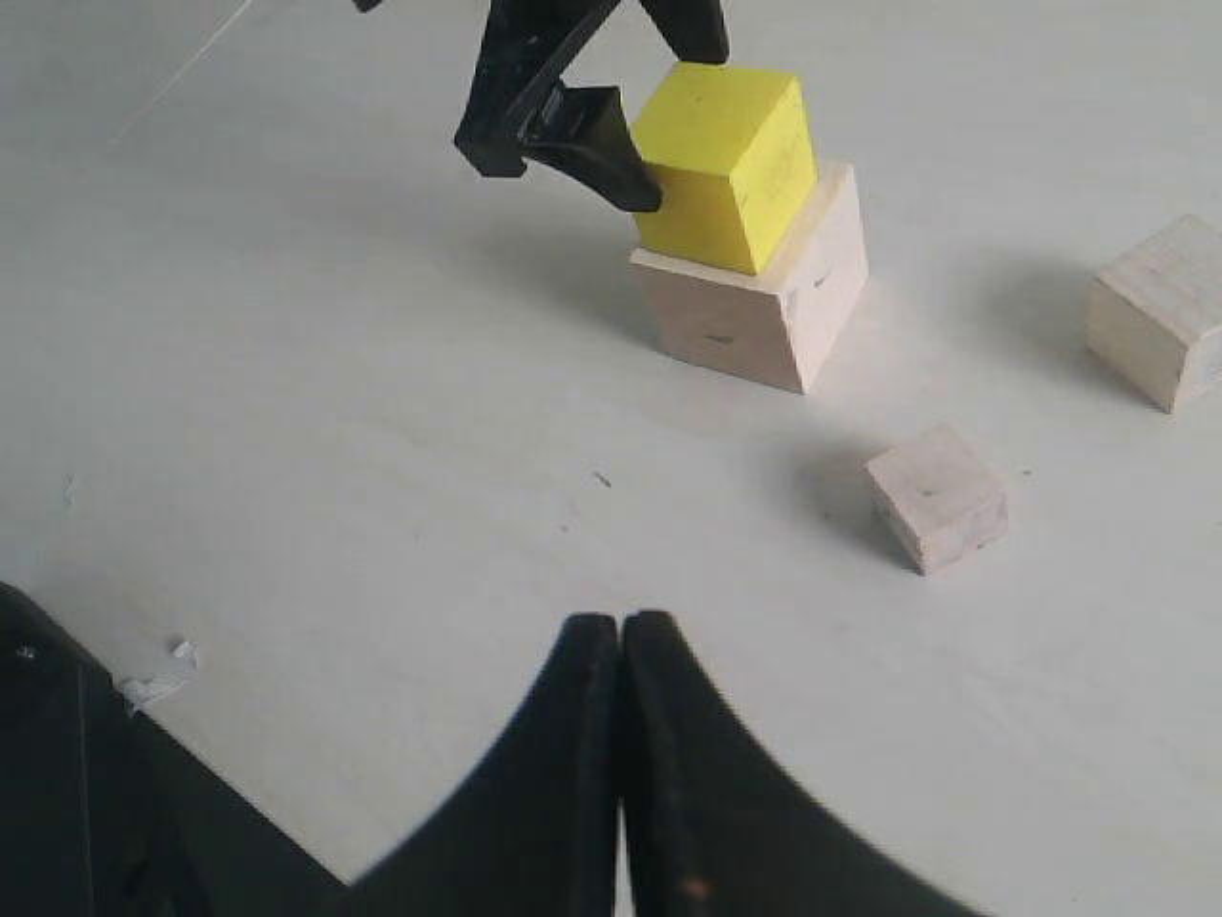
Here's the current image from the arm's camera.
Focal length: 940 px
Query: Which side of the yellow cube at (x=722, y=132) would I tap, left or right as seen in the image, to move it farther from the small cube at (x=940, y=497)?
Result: right
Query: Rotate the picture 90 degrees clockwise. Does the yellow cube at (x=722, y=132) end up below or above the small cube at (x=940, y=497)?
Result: above
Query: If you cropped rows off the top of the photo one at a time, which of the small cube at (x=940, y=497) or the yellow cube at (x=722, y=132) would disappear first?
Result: the yellow cube
